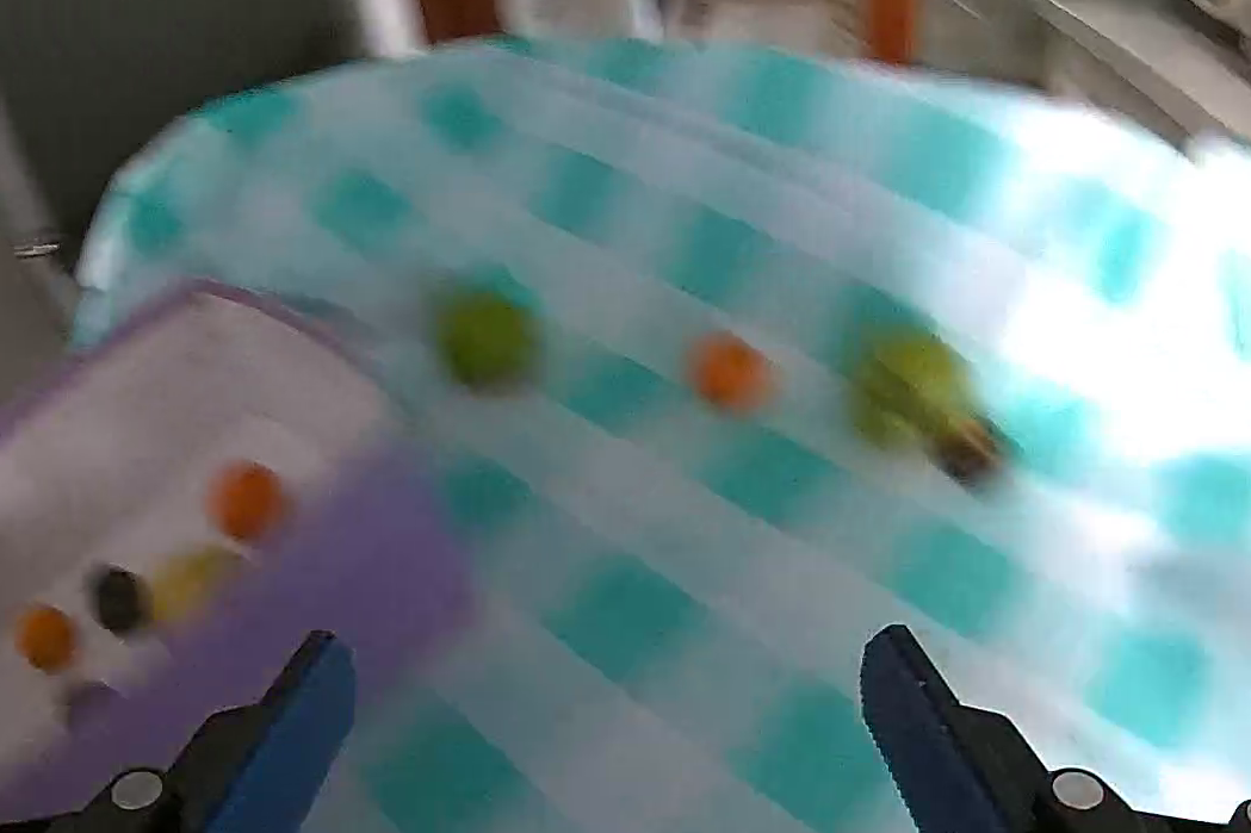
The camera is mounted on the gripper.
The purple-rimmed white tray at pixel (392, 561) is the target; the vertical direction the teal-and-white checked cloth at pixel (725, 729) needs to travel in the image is up.
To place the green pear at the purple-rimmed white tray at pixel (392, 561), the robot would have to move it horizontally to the left in the image.
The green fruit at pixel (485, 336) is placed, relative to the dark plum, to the right in this shot.
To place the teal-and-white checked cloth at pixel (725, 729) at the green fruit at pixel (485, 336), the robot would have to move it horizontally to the left in the image.
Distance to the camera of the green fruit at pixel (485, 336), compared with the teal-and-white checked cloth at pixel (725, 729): farther.
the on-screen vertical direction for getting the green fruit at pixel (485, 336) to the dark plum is down
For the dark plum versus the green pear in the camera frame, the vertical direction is down.
